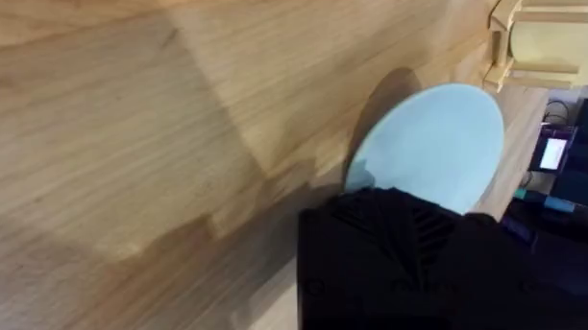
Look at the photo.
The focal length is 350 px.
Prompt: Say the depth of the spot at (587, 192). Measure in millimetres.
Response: It's 1981 mm away.

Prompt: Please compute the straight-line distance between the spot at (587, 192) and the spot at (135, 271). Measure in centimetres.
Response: Looks like 252.8 cm.

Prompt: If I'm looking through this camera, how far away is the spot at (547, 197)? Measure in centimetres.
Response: Somewhere near 213.3 cm.

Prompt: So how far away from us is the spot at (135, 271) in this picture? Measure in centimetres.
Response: Looks like 11.0 cm.

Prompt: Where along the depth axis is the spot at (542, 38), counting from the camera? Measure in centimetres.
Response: Looks like 34.5 cm.

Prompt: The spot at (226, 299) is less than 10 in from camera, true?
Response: yes

